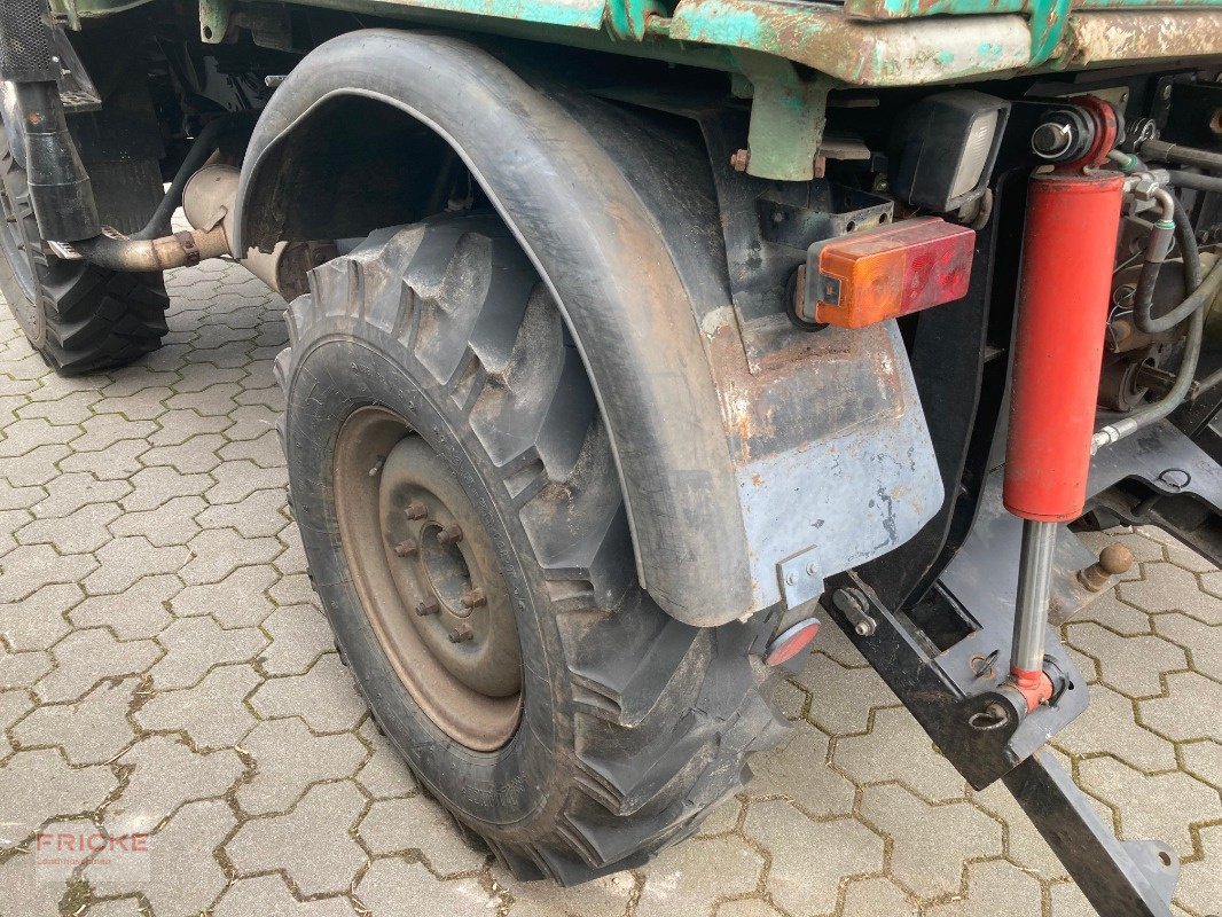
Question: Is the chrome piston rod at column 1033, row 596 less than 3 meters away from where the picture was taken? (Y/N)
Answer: Y

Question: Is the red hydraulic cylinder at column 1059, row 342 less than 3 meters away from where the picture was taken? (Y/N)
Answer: Y

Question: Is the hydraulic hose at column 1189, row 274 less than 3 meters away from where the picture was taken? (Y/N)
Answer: Y

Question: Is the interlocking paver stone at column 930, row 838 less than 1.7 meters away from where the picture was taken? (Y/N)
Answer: N

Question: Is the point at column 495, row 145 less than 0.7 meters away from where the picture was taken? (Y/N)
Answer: N

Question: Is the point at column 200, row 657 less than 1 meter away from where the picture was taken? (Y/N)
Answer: N

